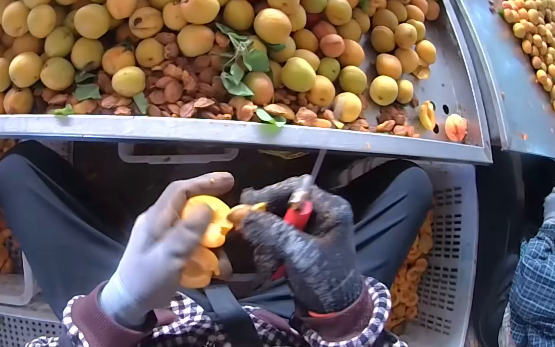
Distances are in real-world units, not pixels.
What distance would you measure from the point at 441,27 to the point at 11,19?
760 mm

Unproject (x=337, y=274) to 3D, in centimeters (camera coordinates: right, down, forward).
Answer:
(4.8, 7.6, 22.5)

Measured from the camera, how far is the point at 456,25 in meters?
0.513

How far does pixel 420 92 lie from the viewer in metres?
0.512

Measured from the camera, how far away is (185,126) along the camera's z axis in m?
0.330

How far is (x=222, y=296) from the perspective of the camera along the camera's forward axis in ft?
1.196

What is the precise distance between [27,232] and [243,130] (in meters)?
0.289

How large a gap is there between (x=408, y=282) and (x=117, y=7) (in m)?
0.897

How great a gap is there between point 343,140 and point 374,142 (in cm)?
4.7

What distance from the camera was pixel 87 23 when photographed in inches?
11.24

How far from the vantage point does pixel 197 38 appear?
0.341 meters

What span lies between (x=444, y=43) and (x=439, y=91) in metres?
0.121

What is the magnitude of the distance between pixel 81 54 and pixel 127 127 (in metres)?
0.123

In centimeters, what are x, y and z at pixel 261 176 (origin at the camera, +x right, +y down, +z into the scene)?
(-4.5, 0.8, 87.6)

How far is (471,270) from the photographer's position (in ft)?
2.153

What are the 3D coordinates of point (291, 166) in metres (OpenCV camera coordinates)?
(0.039, -0.019, 0.830)

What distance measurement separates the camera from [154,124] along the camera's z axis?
319 mm

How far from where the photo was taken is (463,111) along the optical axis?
20.23 inches
